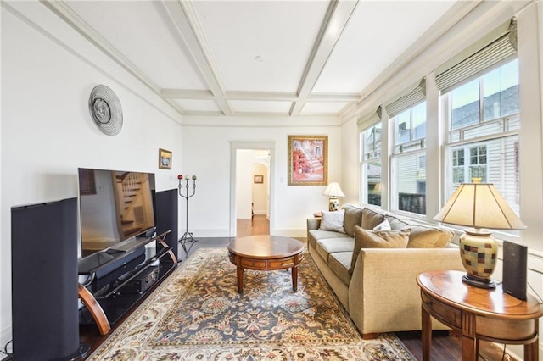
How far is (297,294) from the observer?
2.45 meters

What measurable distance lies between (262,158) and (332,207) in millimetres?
4293

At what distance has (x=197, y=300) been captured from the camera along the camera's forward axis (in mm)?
2342

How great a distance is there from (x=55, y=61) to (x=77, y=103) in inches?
15.4

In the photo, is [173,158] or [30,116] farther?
[173,158]

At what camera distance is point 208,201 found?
5.18 meters

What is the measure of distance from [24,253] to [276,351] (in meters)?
1.83

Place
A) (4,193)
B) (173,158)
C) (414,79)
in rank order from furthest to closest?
(173,158) → (414,79) → (4,193)

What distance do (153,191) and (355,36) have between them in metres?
3.20

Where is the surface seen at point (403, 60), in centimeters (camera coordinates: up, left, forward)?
(152, -168, 276)

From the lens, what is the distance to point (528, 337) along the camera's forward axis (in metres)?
1.12

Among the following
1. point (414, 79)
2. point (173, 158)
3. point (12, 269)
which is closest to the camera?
point (12, 269)

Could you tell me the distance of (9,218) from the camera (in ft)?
5.34

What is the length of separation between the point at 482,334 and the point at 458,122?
78.2 inches

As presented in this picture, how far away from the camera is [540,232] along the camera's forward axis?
149cm

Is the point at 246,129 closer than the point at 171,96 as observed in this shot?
No

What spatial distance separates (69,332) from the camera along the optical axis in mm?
1568

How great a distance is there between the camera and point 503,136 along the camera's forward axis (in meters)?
1.78

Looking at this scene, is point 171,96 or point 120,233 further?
point 171,96

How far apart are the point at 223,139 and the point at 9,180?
3.78 metres

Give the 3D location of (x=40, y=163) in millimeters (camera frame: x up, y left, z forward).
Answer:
(148, 1974, 1858)

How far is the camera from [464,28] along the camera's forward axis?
1984 millimetres

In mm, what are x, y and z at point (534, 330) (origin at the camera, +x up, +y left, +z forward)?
(-786, -1374, 1136)
